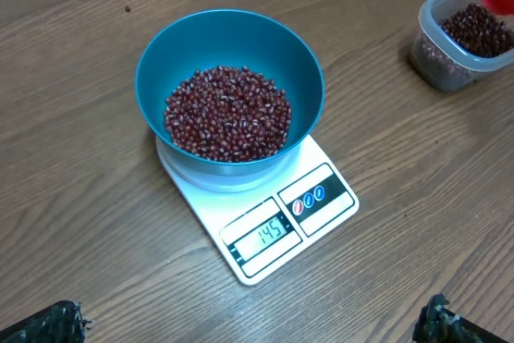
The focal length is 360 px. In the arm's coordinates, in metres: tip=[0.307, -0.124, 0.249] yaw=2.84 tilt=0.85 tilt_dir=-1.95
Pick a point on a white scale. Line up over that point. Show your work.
White scale: pixel (269, 211)
Spot straight below the gripper: (228, 338)
Error right in the picture ≈ 0.037 m
Error up in the picture ≈ 0.118 m
Picture right, in the arm's axes = (cos(yaw), sin(yaw)) = (cos(2.84), sin(2.84)) = (-0.955, 0.297)
Picture up, in the arm's axes = (-sin(yaw), cos(yaw)) = (-0.297, -0.955)
Move = error right · picture right + error up · picture up = 0.037 · (-0.955, 0.297) + 0.118 · (-0.297, -0.955) = (-0.070, -0.102) m
New position = tip + move = (0.307, -0.124) + (-0.070, -0.102) = (0.237, -0.226) m
Length of the move = √((-0.070)² + (-0.102)²) = 0.124 m
Lined up before the move (within 0.02 m)? 0.124 ≥ 0.02, so no
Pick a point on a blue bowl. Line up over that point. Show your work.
Blue bowl: pixel (218, 37)
Spot straight below the gripper: (228, 338)
Error right in the picture ≈ -0.021 m
Error up in the picture ≈ 0.280 m
Picture right, in the arm's axes = (cos(yaw), sin(yaw)) = (cos(2.84), sin(2.84)) = (-0.955, 0.297)
Picture up, in the arm's axes = (-sin(yaw), cos(yaw)) = (-0.297, -0.955)
Move = error right · picture right + error up · picture up = -0.021 · (-0.955, 0.297) + 0.280 · (-0.297, -0.955) = (-0.063, -0.274) m
New position = tip + move = (0.307, -0.124) + (-0.063, -0.274) = (0.244, -0.398) m
Length of the move = √((-0.063)² + (-0.274)²) = 0.281 m
Lined up before the move (within 0.02 m)? 0.281 ≥ 0.02, so no
